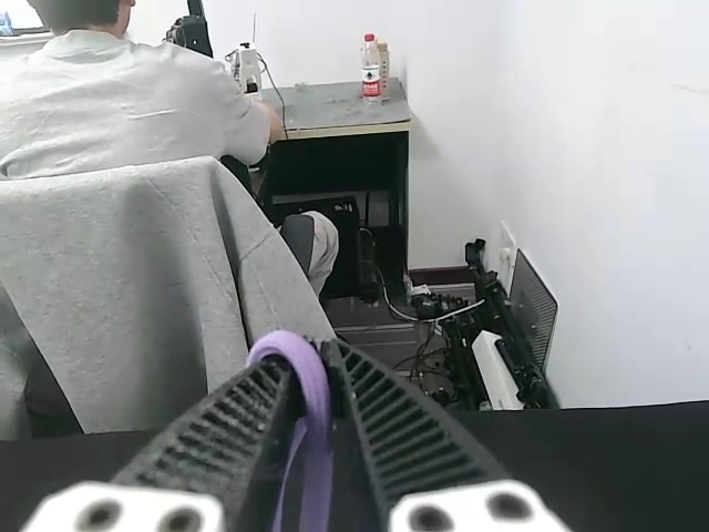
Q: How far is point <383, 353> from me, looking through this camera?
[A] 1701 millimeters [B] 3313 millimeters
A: [A] 1701 millimeters
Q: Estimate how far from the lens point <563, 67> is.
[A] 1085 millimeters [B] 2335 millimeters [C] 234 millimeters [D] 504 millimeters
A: [A] 1085 millimeters
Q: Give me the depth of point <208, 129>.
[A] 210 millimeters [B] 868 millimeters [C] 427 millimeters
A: [B] 868 millimeters
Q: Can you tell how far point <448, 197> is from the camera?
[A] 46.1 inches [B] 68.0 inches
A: [B] 68.0 inches
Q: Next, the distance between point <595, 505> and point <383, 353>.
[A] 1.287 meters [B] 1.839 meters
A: [A] 1.287 meters
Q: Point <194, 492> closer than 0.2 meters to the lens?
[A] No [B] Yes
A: [B] Yes
